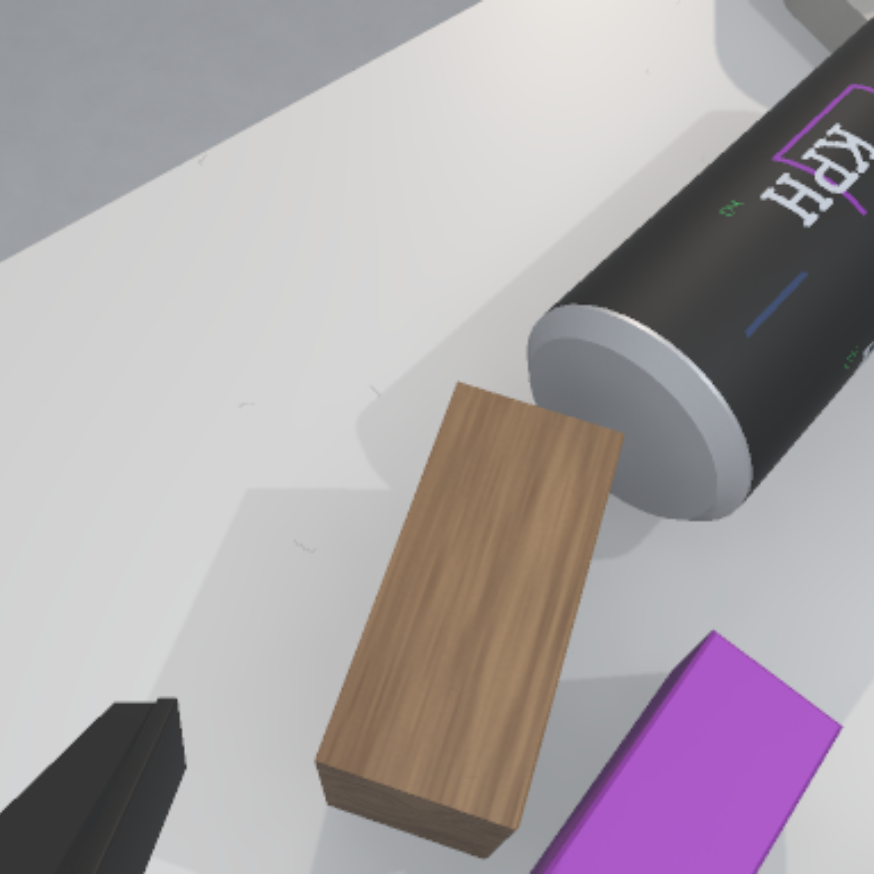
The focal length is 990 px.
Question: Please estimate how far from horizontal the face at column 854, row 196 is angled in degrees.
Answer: 12

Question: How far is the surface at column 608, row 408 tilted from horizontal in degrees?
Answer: 90

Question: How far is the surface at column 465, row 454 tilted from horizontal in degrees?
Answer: 0

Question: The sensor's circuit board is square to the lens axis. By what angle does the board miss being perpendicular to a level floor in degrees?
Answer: 62

